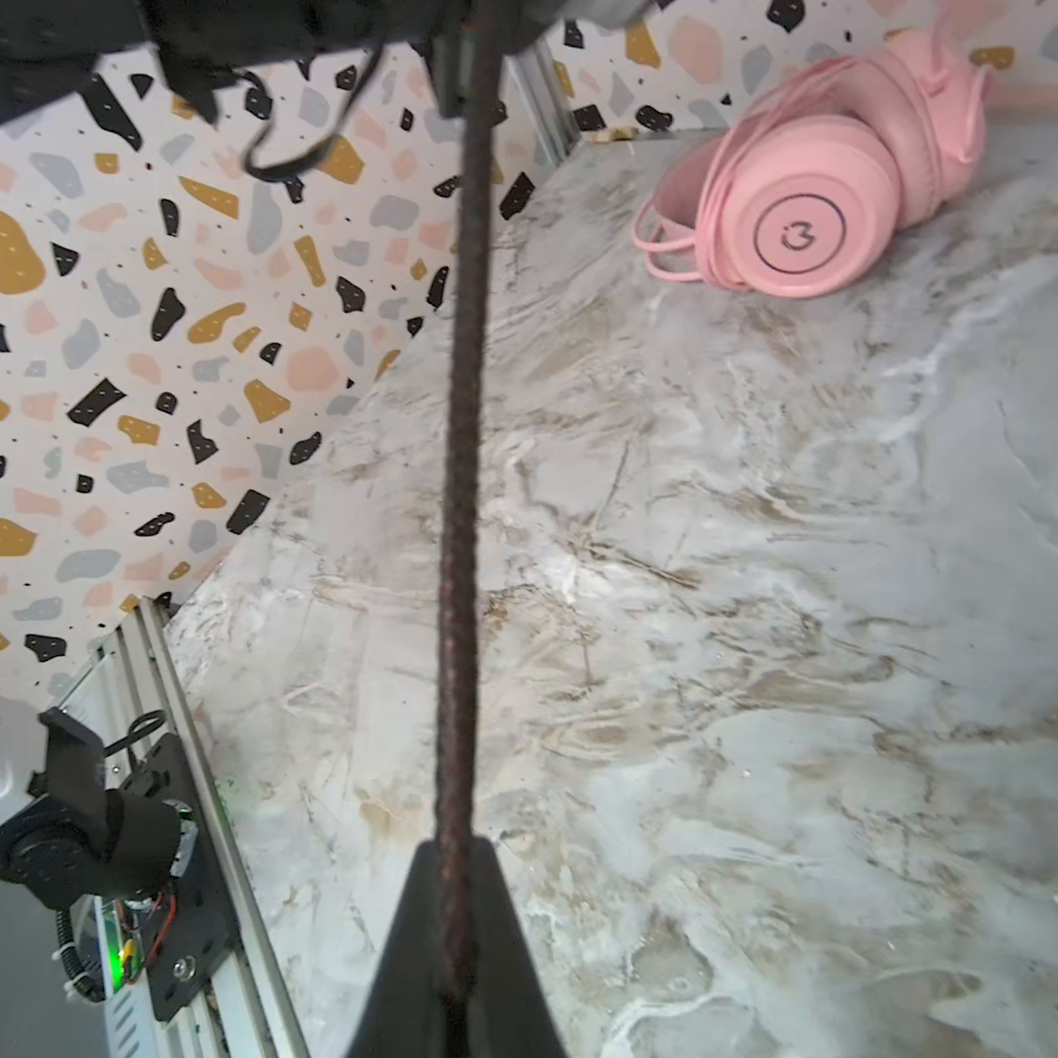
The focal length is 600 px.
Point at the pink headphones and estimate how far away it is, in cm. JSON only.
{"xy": [855, 146], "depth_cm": 34.1}
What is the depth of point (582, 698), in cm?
35.3
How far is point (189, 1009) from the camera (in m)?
0.387
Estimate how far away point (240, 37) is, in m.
0.226
